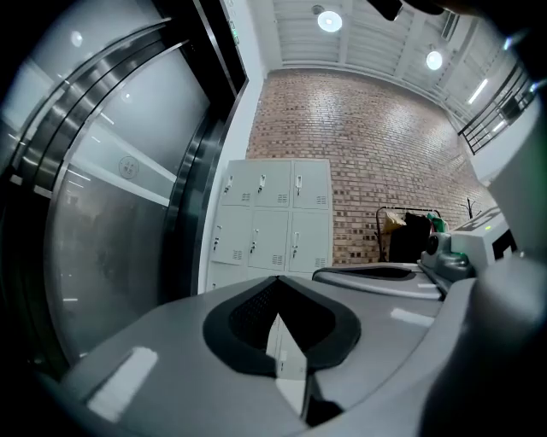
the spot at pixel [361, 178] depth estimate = 135 cm
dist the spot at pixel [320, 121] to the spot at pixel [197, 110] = 165 cm
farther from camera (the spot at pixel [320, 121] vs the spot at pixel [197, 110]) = the spot at pixel [320, 121]
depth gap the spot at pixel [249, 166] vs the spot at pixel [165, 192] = 34 cm
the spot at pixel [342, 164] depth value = 142 cm
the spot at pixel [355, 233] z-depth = 122 cm
